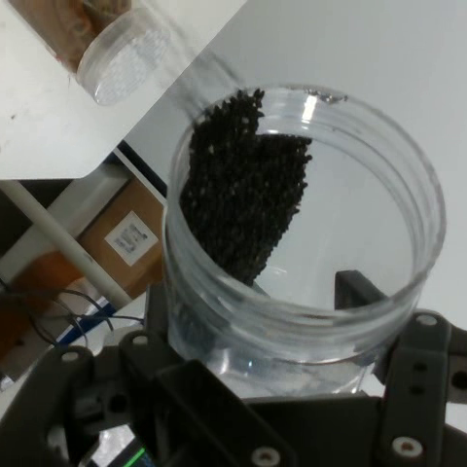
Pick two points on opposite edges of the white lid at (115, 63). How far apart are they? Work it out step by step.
Real size ≈ 5.9 cm
Opposite edges: (87, 92), (157, 22)
Size in the image = sqrt((157 - 87)^2 + (92 - 22)^2) = 99 px
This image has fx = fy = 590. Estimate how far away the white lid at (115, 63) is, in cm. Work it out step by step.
Distance from the camera = focal length * real size / size in the image = 590 * 5.9 / 99 = 35.2 cm
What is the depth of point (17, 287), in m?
1.340
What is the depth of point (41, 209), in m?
1.238
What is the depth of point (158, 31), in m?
0.356
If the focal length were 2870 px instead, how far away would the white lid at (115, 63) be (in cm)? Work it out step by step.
Distance from the camera = focal length * real size / size in the image = 2870 * 5.9 / 99 = 171.0 cm
